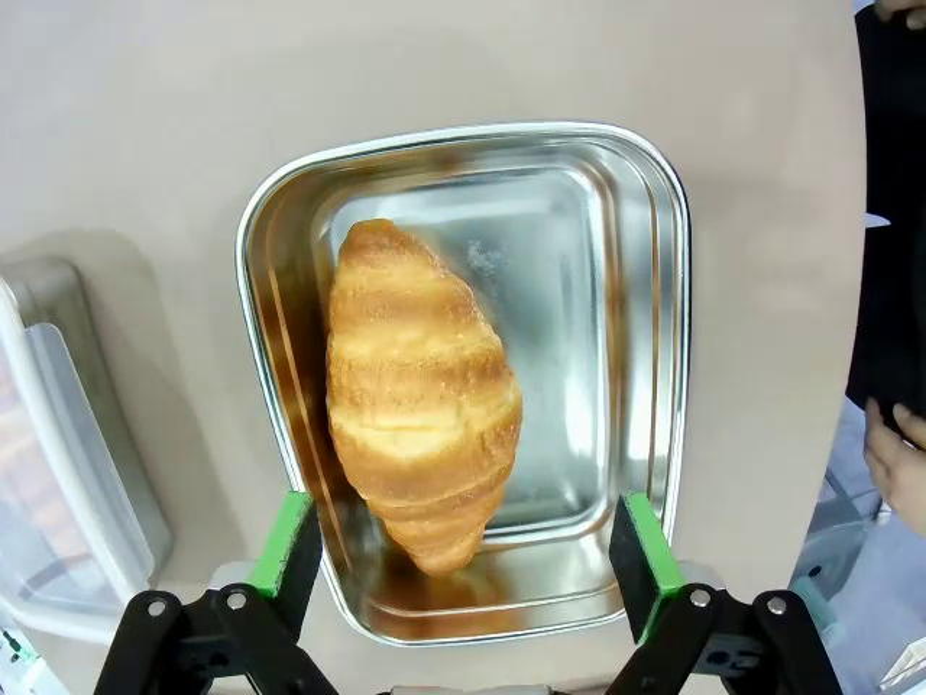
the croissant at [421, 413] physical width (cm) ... 6.7
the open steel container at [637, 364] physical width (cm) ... 12.9
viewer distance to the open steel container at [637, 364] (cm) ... 18.1
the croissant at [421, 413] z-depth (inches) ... 6.3
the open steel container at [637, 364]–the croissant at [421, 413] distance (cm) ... 7.9
